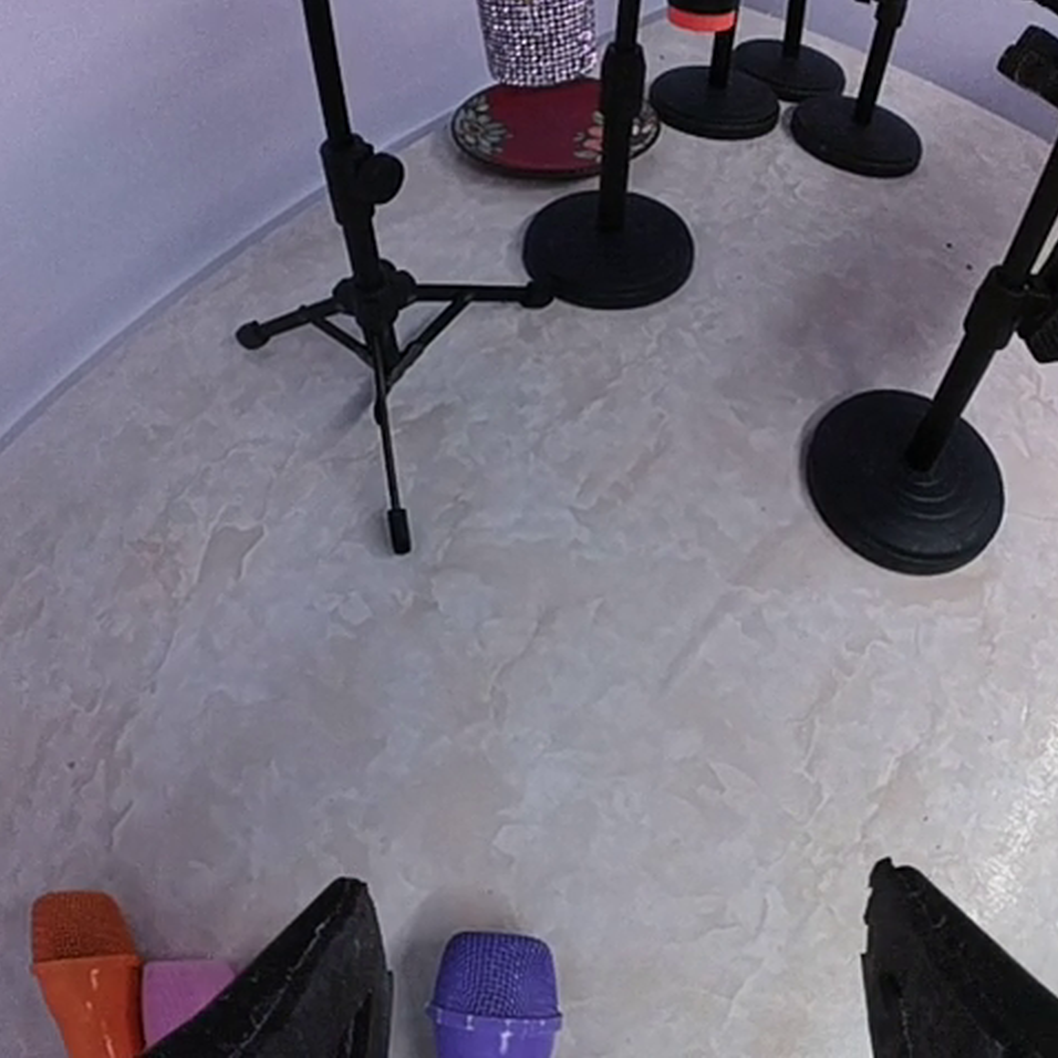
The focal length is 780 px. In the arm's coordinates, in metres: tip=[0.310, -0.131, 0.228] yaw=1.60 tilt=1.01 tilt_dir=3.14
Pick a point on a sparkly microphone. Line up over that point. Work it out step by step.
Sparkly microphone: at (492, 1008)
Spot straight below the gripper: (603, 948)
Error right in the picture ≈ -0.039 m
Error up in the picture ≈ -0.023 m
Picture right, in the arm's axes = (cos(yaw), sin(yaw)) = (cos(1.60), sin(1.60)) = (-0.029, 1.000)
Picture up, in the arm's axes = (-sin(yaw), cos(yaw)) = (-1.000, -0.029)
Move = error right × picture right + error up × picture up = -0.039 × (-0.029, 1.000) + (-0.023) × (-1.000, -0.029) = (0.024, -0.038) m
Goal = tip + move = (0.310, -0.131) + (0.024, -0.038) = (0.334, -0.169) m
Distance to move = √(0.024² + (-0.038)²) = 0.045 m
Lined up before moving (within 0.02 m)? 0.045 ≥ 0.02, so no
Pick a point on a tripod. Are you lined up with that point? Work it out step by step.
Tripod: at (364, 178)
Spot straight below the gripper: (603, 948)
Error right in the picture ≈ -0.096 m
Error up in the picture ≈ 0.268 m
Picture right, in the arm's axes = (cos(yaw), sin(yaw)) = (cos(1.60), sin(1.60)) = (-0.029, 1.000)
Picture up, in the arm's axes = (-sin(yaw), cos(yaw)) = (-1.000, -0.029)
Move = error right × picture right + error up × picture up = -0.096 × (-0.029, 1.000) + 0.268 × (-1.000, -0.029) = (-0.265, -0.104) m
Goal = tip + move = (0.310, -0.131) + (-0.265, -0.104) = (0.045, -0.235) m
Distance to move = √((-0.265)² + (-0.104)²) = 0.285 m
Lined up (within 0.02 m)? 0.285 ≥ 0.02, so no
